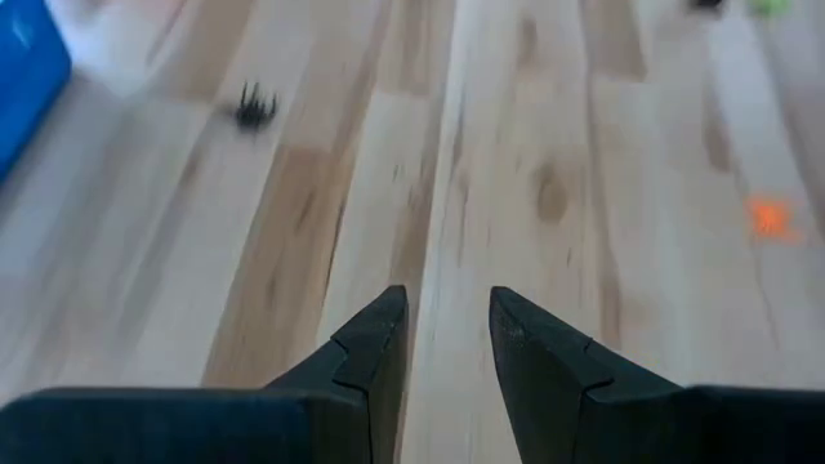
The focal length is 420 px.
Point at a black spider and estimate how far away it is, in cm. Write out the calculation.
Position in the image: (253, 116)
Opposite edges: (240, 103), (275, 115)
Apparent size = √((275 − 240)² + (115 − 103)²) = 37 px
Physical size ≈ 2.2 cm
Depth = focal length × physical size ÷ apparent size = 420 × 2.2 ÷ 37 = 25.0 cm
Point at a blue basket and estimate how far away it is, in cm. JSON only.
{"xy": [35, 63], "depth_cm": 21.2}
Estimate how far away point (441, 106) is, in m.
0.251
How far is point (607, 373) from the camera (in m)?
0.064
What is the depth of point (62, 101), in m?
0.230
